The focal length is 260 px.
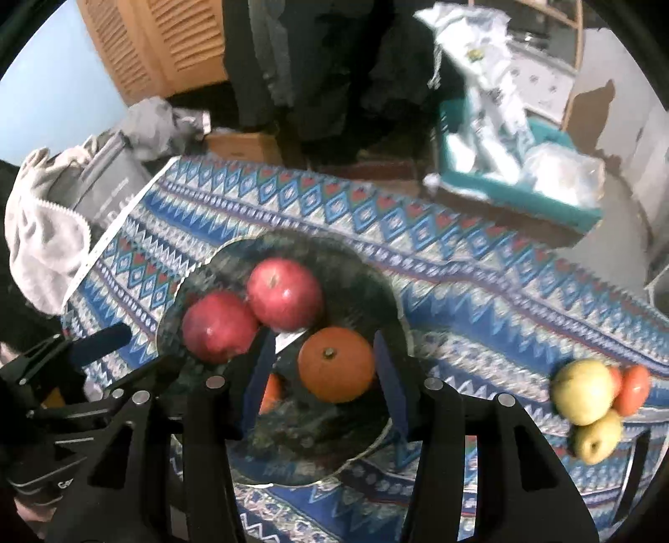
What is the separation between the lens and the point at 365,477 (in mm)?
157

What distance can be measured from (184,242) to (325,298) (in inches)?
9.27

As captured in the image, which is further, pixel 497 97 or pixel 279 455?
pixel 497 97

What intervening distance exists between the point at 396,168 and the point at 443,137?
259 mm

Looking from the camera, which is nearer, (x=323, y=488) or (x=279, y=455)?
(x=323, y=488)

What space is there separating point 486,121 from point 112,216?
78.5 cm

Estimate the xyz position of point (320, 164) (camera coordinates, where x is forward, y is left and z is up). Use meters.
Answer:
(0.763, 0.008, 0.333)

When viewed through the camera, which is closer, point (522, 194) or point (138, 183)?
point (522, 194)

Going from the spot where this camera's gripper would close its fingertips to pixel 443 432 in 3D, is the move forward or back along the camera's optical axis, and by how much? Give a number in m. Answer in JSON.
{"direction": "back", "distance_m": 0.079}

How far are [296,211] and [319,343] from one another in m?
0.185

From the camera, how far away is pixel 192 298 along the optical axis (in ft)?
0.836

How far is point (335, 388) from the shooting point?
18.1cm

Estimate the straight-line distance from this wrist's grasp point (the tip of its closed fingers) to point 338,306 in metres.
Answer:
0.122

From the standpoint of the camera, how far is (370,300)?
222mm

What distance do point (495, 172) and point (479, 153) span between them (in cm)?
4.6

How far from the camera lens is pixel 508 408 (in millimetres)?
55

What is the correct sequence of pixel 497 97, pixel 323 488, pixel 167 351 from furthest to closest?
pixel 497 97
pixel 167 351
pixel 323 488

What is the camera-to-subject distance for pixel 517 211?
1.107 feet

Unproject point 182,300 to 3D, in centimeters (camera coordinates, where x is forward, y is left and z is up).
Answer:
(24.8, 15.2, -3.3)

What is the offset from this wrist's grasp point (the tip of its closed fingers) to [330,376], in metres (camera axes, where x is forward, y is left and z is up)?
(0.052, -0.004, -0.043)

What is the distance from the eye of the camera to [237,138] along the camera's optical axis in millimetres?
731

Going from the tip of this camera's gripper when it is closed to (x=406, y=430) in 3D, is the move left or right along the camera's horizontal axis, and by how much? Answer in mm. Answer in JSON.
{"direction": "right", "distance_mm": 22}

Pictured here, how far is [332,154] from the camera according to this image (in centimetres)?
72.3

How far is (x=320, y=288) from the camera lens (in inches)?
9.64

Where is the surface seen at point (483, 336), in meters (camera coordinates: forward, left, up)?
(0.190, -0.141, -0.058)

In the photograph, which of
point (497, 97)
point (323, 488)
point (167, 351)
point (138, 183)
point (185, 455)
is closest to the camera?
point (185, 455)

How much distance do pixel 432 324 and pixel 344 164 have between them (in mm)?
619
